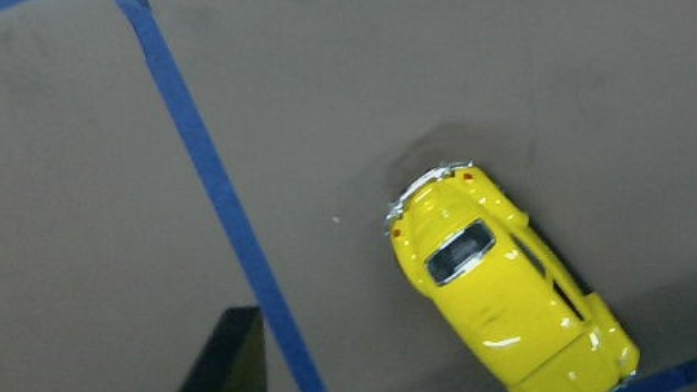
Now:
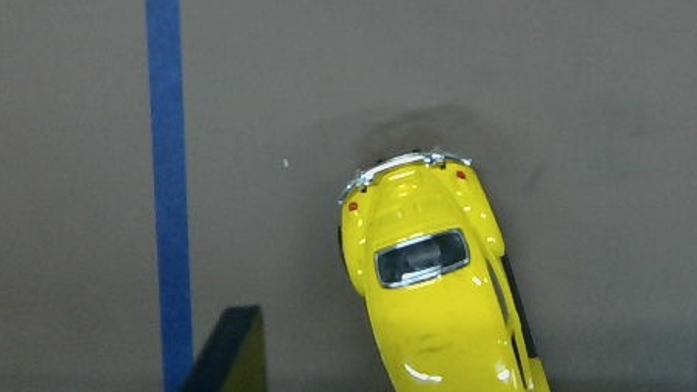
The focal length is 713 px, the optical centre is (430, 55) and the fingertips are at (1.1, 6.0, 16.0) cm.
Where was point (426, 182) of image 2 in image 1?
[443, 193]
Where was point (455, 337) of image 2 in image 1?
[506, 302]
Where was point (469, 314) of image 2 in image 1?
[510, 280]
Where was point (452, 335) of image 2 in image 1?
[503, 301]
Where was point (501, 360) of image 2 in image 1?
[552, 305]
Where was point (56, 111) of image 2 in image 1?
[151, 249]
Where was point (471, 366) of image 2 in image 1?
[528, 320]
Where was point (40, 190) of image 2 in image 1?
[163, 311]
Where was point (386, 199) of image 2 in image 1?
[418, 218]
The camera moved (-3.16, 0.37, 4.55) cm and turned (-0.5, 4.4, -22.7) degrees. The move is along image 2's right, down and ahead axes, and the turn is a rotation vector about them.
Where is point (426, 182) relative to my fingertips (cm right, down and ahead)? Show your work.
In image 1: (443, 193)
Lens distortion: small
Corrected for the turn = (443, 193) rotated by (0.5, -4.4, 22.7) degrees = (336, 171)
Shift in x = 336 - 426 = -90 px
Pixels from centre = 336 - 430 = -94 px
Depth = (focal length × move right - pixels from centre × move ahead) / shift = (713 × (-3.16) - (-94) × 4.55) / (-90) = (-2253.08 - (-427.7)) / (-90) = -1825.38 / (-90) = 20.3 cm
Right of the camera = (x - centre x) × depth / focal length = (426 - 430) × 20.3 / 713 = -0.1 cm
Down from the camera = (y - centre y) × depth / focal length = (182 - 55) × 20.3 / 713 = 3.6 cm
Offset = (right, down, depth) - fingertips = (-0.1, 3.6, 20.3) - (1.1, 6.0, 16.0) = (-1.2, -2.4, 4.3) cm
Is that point where the fingertips would close? no
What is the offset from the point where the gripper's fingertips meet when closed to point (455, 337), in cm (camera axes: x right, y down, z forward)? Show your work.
In image 1: (506, 302)
Lens distortion: small
Corrected for the turn = (506, 302) rotated by (0.5, -4.4, 22.7) degrees = (353, 295)
Shift in x = 353 - 455 = -102 px
Pixels from centre = 353 - 430 = -77 px
Depth = (focal length × move right - pixels from centre × move ahead) / shift = (713 × (-3.16) - (-77) × 4.55) / (-102) = (-2253.08 - (-350.35)) / (-102) = -1902.73 / (-102) = 18.7 cm
Right of the camera = (x - centre x) × depth / focal length = (455 - 430) × 18.7 / 713 = 0.7 cm
Down from the camera = (y - centre y) × depth / focal length = (337 - 55) × 18.7 / 713 = 7.4 cm
Offset = (right, down, depth) - fingertips = (0.7, 7.4, 18.7) - (1.1, 6.0, 16.0) = (-0.4, 1.4, 2.7) cm
Is that point where the fingertips would close? no
